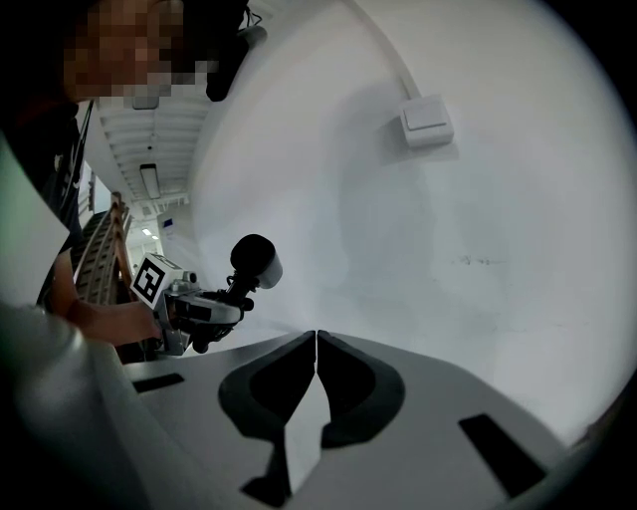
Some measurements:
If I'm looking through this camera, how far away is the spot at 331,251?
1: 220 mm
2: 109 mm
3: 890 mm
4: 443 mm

4

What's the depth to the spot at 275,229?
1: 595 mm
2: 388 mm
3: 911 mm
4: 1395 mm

1

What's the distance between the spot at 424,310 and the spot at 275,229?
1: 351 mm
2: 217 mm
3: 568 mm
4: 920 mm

3

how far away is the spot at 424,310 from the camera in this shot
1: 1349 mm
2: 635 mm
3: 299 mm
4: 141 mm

3

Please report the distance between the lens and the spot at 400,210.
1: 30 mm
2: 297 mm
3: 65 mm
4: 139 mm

2

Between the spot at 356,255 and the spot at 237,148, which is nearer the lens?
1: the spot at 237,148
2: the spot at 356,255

2

